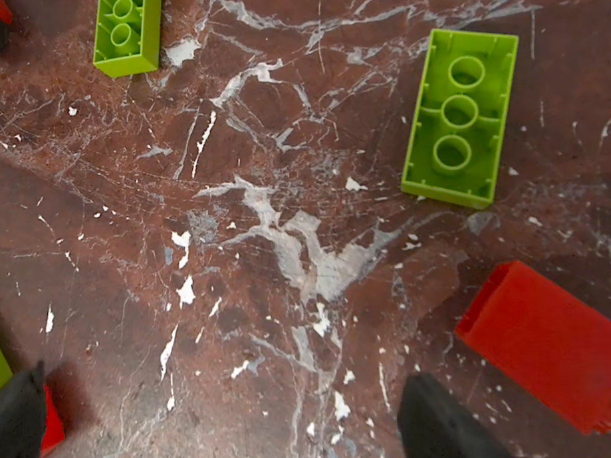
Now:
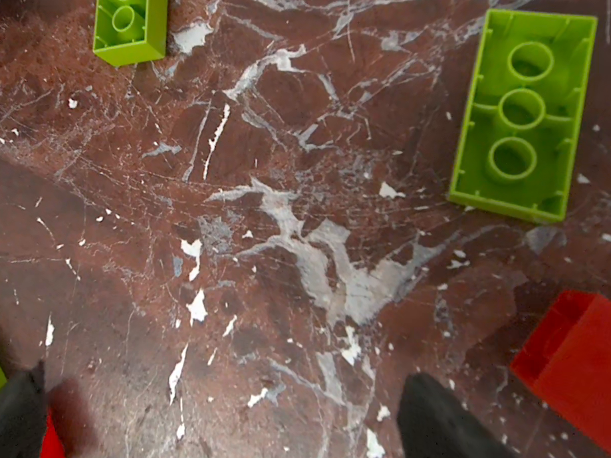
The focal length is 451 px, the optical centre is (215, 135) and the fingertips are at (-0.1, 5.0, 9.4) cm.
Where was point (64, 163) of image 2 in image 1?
[64, 165]
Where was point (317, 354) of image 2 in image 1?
[292, 329]
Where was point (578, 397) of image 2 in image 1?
[508, 353]
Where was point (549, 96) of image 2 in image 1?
[482, 101]
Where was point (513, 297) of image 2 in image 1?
[457, 272]
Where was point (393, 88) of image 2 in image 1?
[357, 96]
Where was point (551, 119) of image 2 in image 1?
[483, 120]
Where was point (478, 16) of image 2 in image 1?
[427, 35]
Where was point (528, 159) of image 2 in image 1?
[465, 153]
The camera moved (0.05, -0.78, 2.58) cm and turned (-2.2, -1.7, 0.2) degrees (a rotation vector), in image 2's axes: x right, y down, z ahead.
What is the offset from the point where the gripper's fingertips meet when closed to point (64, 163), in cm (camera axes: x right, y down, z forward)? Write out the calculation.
Same point in image 1: (64, 165)
Lens distortion: small
Without the rotation = (64, 165) rotated by (2.2, 1.7, -0.2) degrees = (79, 148)
Parallax in x = 79 - 64 = 15 px
Pixels from centre = 79 - 215 = -136 px
Depth = (focal length × move right - pixels from centre × move ahead) / parallax = (451 × 0.05 - (-136) × 2.58) / 15 = (22.55 - (-350.88)) / 15 = 373.43 / 15 = 24.9 cm
Right of the camera ≈ -8.3 cm
Down from the camera ≈ 1.4 cm
From the fingertips = (right, down, depth) - fingertips = (-8.3, 1.4, 24.9) - (-0.1, 5.0, 9.4) = (-8.2, -3.6, 15.5) cm
Would the fingertips close on that exact spot? no
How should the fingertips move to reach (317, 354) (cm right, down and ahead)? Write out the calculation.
Same point in image 1: (292, 329)
Lens distortion: small
Without the rotation = (292, 329) rotated by (2.2, 1.7, -0.2) degrees = (305, 310)
Parallax in y = 310 - 354 = -44 px
Pixels from centre = 310 - 135 = 175 px
Depth = (focal length × move down - pixels from centre × move ahead) / parallax = (451 × (-0.78) - 175 × 2.58) / (-44) = (-351.78 - 451.5) / (-44) = -803.28 / (-44) = 18.3 cm
Right of the camera ≈ 4.2 cm
Down from the camera ≈ 8.3 cm
From the fingertips = (right, down, depth) - fingertips = (4.2, 8.3, 18.3) - (-0.1, 5.0, 9.4) = (4.3, 3.3, 8.9) cm
Would the fingertips close on that exact spot? no
